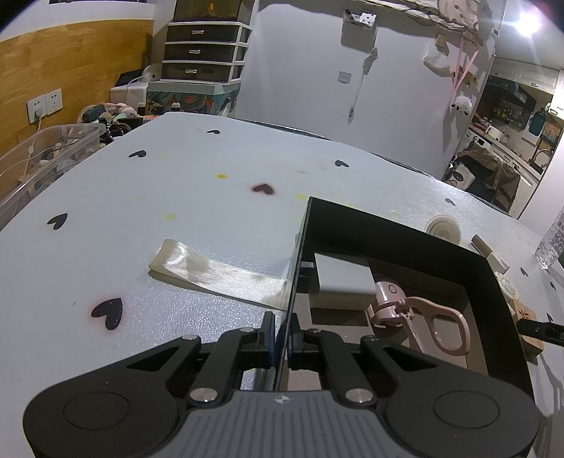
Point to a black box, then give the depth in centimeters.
(493,282), 19cm

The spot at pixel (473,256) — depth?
roughly 21cm

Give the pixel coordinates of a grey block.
(343,278)

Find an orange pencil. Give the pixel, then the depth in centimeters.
not in view

